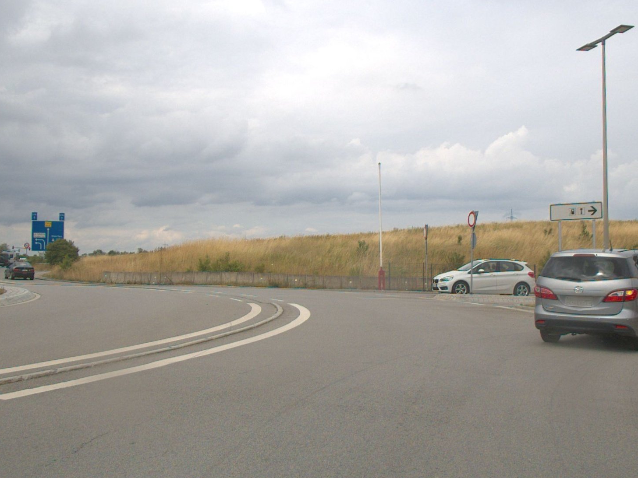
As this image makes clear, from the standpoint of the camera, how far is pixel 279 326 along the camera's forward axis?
568 inches

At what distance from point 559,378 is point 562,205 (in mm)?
13782

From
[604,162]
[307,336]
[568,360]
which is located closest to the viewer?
[568,360]

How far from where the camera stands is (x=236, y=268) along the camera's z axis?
4174cm

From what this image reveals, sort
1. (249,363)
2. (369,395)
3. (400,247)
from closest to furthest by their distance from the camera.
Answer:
(369,395) < (249,363) < (400,247)

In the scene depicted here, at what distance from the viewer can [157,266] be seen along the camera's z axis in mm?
49473

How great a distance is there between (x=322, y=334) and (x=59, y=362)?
497cm

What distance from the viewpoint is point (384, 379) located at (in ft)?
27.9

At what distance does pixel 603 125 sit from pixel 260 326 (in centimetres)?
1342

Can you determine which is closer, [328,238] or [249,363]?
[249,363]

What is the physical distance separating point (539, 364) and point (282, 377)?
12.2ft

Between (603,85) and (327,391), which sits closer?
(327,391)

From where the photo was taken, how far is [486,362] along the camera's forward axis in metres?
10.0

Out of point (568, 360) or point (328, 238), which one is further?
point (328, 238)

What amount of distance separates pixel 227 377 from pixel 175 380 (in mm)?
655

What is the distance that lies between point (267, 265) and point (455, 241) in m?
14.0

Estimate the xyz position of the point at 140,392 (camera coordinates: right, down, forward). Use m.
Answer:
(-1.93, 1.58, 7.62)

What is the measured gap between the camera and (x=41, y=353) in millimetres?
10245

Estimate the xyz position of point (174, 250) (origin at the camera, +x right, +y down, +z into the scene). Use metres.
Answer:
(-11.09, 0.83, 53.90)

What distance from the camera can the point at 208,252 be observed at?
48.8 metres

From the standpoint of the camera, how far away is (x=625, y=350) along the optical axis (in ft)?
37.6

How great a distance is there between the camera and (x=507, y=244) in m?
49.5

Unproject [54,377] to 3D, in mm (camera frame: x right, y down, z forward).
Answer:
(-3115, 1562, 8288)
